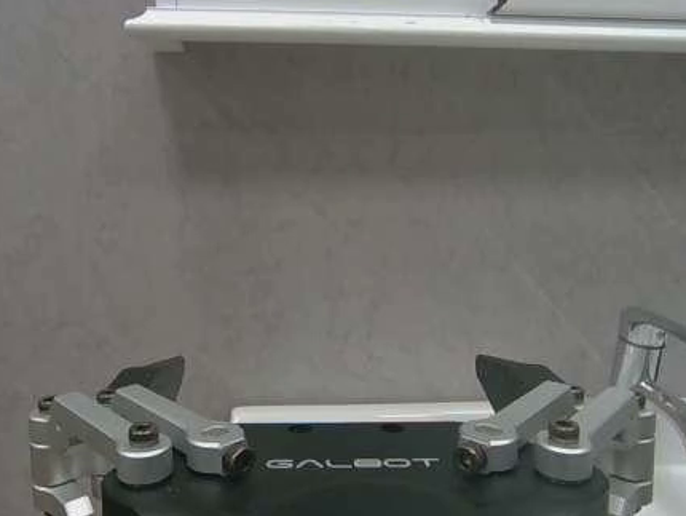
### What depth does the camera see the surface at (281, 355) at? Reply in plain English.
Its depth is about 0.664 meters.

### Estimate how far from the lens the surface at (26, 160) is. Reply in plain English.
Estimated at 0.585 meters.

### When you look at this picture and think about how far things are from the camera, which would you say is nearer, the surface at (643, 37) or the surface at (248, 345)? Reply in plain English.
The surface at (643, 37), it seems.

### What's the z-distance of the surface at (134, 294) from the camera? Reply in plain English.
0.628 meters.

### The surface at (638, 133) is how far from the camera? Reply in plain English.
Somewhere near 0.663 meters.

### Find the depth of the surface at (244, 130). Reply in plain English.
The camera is 0.607 meters from the surface at (244, 130).

